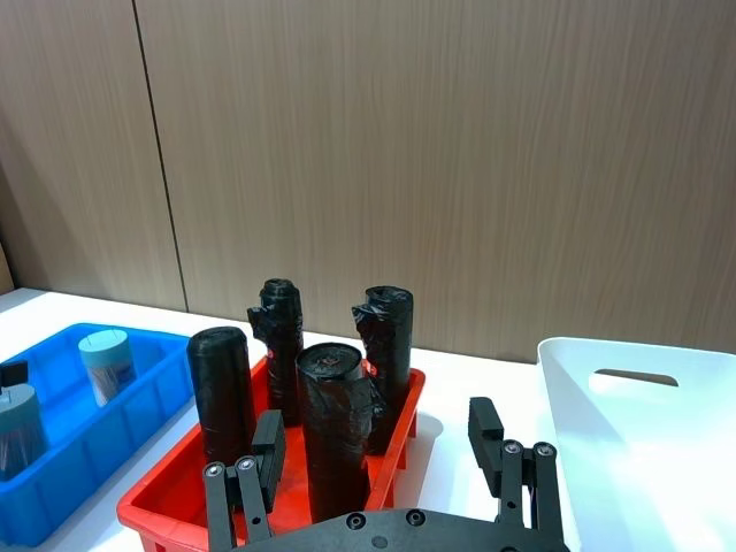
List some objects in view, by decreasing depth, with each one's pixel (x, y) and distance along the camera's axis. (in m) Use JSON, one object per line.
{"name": "black plastic bag roll", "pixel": [277, 322], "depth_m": 0.444}
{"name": "white plastic bin", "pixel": [646, 434], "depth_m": 0.444}
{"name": "black plastic bag roll", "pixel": [384, 323], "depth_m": 0.410}
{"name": "blue plastic tray", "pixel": [87, 443], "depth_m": 0.395}
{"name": "red plastic basket", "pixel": [167, 508], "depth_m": 0.350}
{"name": "black plastic bag roll", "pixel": [217, 357], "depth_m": 0.338}
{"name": "black plastic bag roll", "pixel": [335, 390], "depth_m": 0.296}

